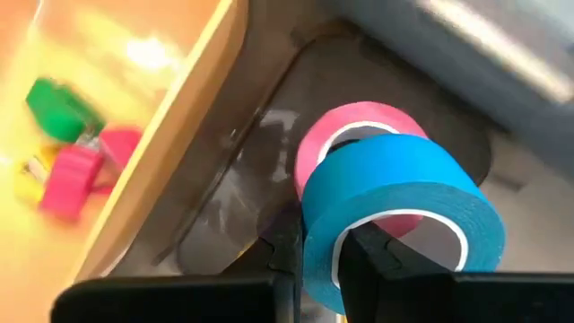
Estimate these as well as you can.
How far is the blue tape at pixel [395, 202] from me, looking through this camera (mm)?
About 76 mm.
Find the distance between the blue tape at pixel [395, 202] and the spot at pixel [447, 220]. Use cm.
Somewhere around 1.7 cm.
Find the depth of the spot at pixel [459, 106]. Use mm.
I'd estimate 136 mm.
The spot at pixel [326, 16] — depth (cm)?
Maybe 13.3 cm.
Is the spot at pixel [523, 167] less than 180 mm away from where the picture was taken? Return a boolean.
True
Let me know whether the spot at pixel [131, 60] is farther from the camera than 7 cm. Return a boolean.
True
